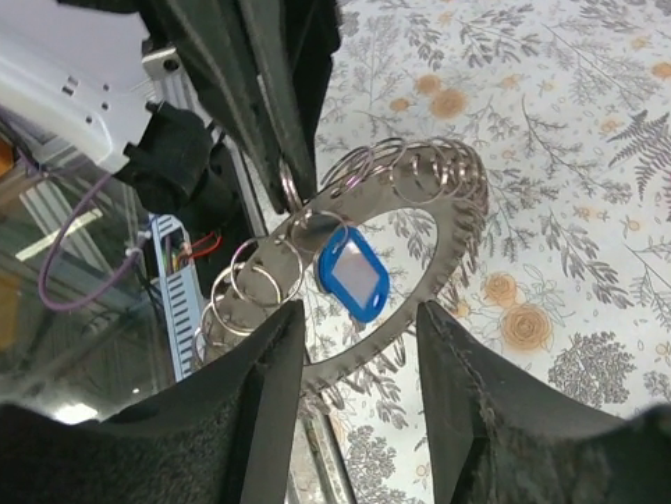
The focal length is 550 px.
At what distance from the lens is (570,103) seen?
1.706ft

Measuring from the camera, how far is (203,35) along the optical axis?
158 mm

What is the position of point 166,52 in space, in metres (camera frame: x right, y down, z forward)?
(-0.064, -0.075, 0.207)

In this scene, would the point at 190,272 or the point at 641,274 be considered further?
the point at 190,272

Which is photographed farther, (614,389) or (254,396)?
(614,389)

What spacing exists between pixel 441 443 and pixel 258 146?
0.322 feet

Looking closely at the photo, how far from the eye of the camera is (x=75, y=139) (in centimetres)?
46.5

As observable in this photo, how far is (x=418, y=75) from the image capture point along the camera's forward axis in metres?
0.61

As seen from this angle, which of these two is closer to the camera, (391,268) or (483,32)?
(391,268)

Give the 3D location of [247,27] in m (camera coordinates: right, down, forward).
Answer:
(-0.026, -0.066, 0.161)

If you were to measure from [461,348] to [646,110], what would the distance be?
48.8 centimetres

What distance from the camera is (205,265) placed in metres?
0.59

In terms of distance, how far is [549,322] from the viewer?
0.43 m

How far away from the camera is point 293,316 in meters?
0.13

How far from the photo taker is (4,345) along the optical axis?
2.127 ft

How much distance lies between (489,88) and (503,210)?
0.502 feet

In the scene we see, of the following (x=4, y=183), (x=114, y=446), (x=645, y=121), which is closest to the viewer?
(x=114, y=446)

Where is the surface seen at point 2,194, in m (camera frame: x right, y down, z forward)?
(-0.481, -0.084, 0.804)

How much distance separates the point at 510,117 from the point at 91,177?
1.787ft

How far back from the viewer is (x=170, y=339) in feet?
1.85

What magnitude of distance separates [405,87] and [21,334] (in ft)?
1.72

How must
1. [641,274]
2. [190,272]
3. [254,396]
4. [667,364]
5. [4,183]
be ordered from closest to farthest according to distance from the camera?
[254,396] → [667,364] → [641,274] → [190,272] → [4,183]

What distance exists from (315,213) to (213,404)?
0.11 metres
